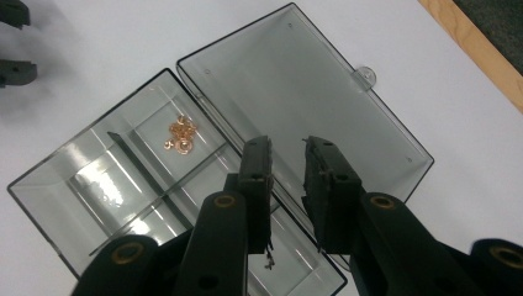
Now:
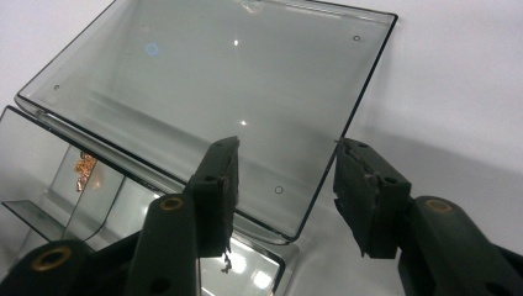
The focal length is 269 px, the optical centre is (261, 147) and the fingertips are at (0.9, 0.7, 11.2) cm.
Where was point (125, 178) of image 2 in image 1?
[211, 155]
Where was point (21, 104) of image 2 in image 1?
[181, 75]
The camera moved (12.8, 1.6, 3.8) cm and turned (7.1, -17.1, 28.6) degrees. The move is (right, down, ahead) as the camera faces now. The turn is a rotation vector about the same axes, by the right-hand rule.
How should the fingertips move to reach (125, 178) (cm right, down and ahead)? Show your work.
In image 1: (211, 155)
Lens distortion: small
Corrected for the turn = (211, 155) rotated by (-7.1, 17.1, -28.6) degrees = (307, 191)
Shift in x = 307 − 125 = 182 px
Pixels from centre = 307 − 261 = 46 px
Depth = (focal length × move right − pixels from centre × move ahead) / shift = (269 × 12.8 − 46 × 3.8) / 182 = (3443.2 − 174.8) / 182 = 3268.4 / 182 = 18.0 cm
Right of the camera = (x − centre x) × depth / focal length = (125 − 261) × 18.0 / 269 = -9.1 cm
Down from the camera = (y − centre y) × depth / focal length = (178 − 147) × 18.0 / 269 = 2.1 cm
Offset = (right, down, depth) − fingertips = (-9.1, 2.1, 18.0) − (0.9, 0.7, 11.2) = (-10.0, 1.4, 6.8) cm
Between the fingers? no
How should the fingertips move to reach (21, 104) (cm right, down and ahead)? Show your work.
In image 1: (181, 75)
Lens distortion: small
Corrected for the turn = (181, 75) rotated by (-7.1, 17.1, -28.6) degrees = (246, 136)
Shift in x = 246 − 21 = 225 px
Pixels from centre = 246 − 261 = -15 px
Depth = (focal length × move right − pixels from centre × move ahead) / shift = (269 × 12.8 − (-15) × 3.8) / 225 = (3443.2 − (-57)) / 225 = 3500.2 / 225 = 15.6 cm
Right of the camera = (x − centre x) × depth / focal length = (21 − 261) × 15.6 / 269 = -13.9 cm
Down from the camera = (y − centre y) × depth / focal length = (104 − 147) × 15.6 / 269 = -2.5 cm
Offset = (right, down, depth) − fingertips = (-13.9, -2.5, 15.6) − (0.9, 0.7, 11.2) = (-14.8, -3.2, 4.4) cm
Between the fingers? no
